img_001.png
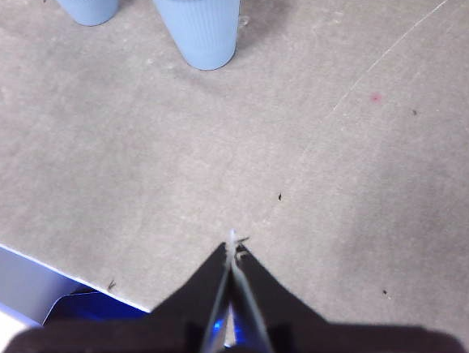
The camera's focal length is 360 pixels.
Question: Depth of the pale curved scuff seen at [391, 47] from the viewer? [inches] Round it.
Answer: 14

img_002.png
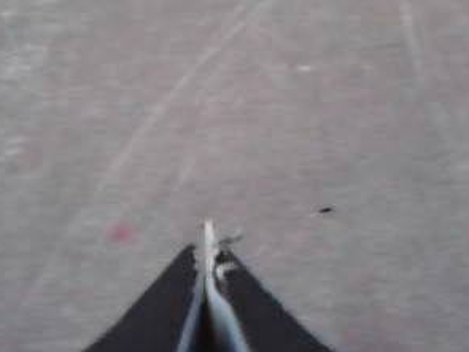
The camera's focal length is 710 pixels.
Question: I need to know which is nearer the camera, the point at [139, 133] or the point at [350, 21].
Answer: point at [139, 133]

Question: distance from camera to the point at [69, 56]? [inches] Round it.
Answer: 17

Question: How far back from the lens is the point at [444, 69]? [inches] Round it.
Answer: 15

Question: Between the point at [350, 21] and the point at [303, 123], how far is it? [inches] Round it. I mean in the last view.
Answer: 4

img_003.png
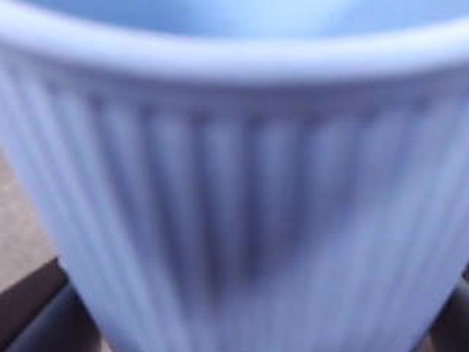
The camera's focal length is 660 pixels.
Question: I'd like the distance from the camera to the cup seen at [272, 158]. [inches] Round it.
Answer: 2

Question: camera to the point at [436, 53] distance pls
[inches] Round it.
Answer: 2

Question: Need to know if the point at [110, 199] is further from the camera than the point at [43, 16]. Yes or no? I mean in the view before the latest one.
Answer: no

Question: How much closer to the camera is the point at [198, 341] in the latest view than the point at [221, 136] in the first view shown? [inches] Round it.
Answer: 11

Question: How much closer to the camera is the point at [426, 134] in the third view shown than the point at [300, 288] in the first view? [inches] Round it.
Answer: 10

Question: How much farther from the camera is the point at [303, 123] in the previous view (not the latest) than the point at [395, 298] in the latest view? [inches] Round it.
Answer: 11

